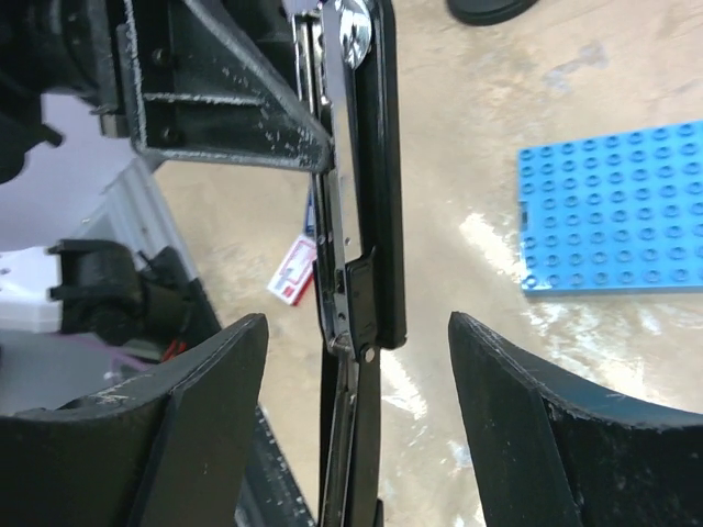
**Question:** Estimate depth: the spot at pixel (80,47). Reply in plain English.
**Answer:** The spot at pixel (80,47) sits about 19.3 cm away.

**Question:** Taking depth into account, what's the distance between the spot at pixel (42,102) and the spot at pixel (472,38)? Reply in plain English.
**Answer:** 39.4 cm or so.

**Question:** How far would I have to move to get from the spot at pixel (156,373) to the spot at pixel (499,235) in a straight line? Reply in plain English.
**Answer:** Straight line: 33.2 cm.

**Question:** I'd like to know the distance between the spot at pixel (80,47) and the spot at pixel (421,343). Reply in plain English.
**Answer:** That's roughly 30.4 cm.

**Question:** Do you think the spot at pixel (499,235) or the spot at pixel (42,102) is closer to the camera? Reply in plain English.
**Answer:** The spot at pixel (42,102) is the nearer one.

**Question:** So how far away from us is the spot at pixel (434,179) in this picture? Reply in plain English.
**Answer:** Estimated at 42.0 cm.

